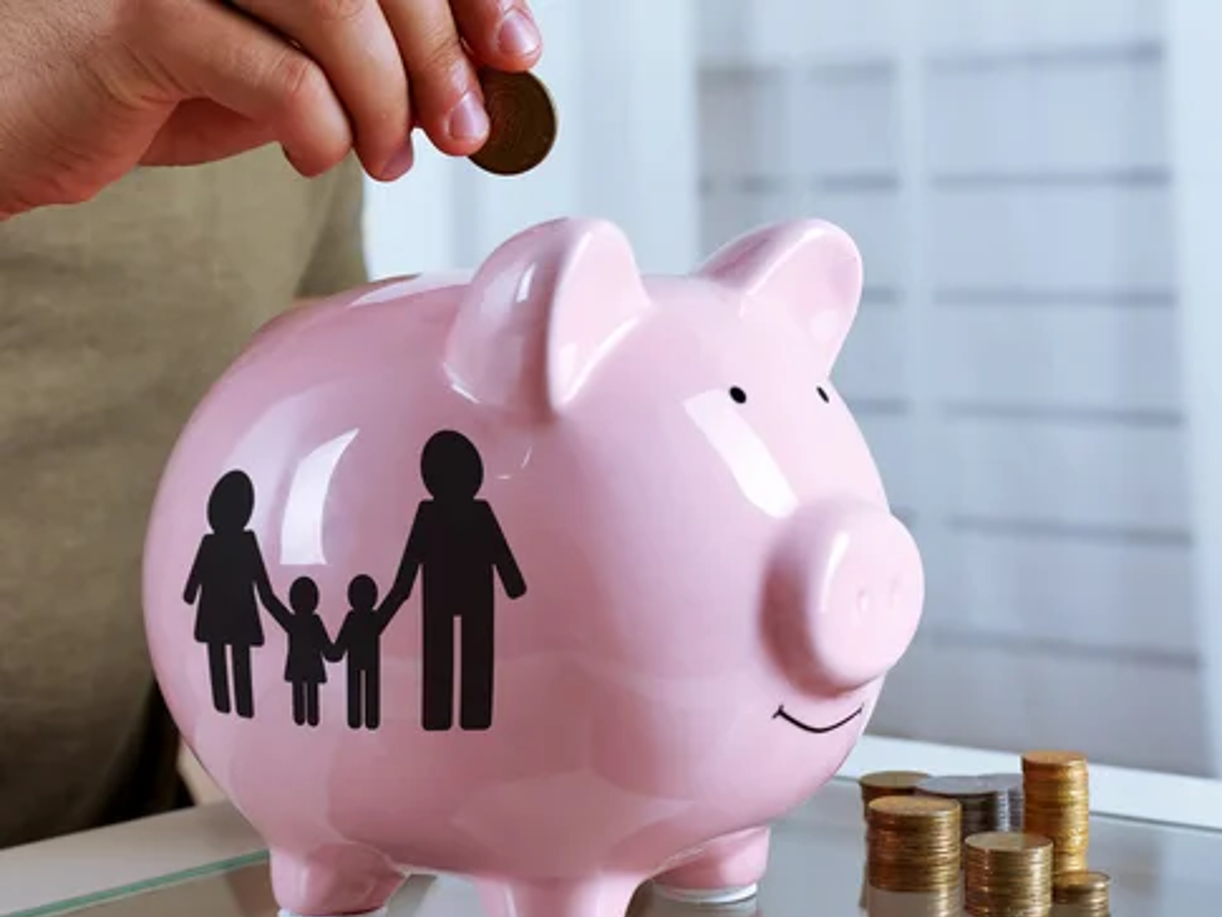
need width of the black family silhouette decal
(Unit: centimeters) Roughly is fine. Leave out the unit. 7
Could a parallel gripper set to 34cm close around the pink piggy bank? yes
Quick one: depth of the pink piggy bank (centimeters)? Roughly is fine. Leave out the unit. 74
